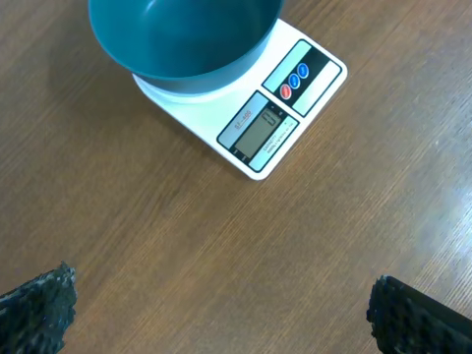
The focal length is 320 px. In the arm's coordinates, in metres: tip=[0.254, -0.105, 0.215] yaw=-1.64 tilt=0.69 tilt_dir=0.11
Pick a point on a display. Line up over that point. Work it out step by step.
Display: at (261, 129)
Where the gripper would land: (259, 263)
Error right in the picture ≈ 0.004 m
Error up in the picture ≈ 0.131 m
Picture right, in the arm's axes = (cos(yaw), sin(yaw)) = (cos(-1.64), sin(-1.64)) = (-0.069, -0.998)
Picture up, in the arm's axes = (-sin(yaw), cos(yaw)) = (0.998, -0.069)
Move = error right * picture right + error up * picture up = 0.004 * (-0.069, -0.998) + 0.131 * (0.998, -0.069) = (0.130, -0.013) m
New position = tip + move = (0.254, -0.105) + (0.130, -0.013) = (0.384, -0.118) m
Length of the move = sqrt(0.130^2 + (-0.013)^2) = 0.131 m
Lined up already (within 0.02 m)? 0.131 >= 0.02, so no
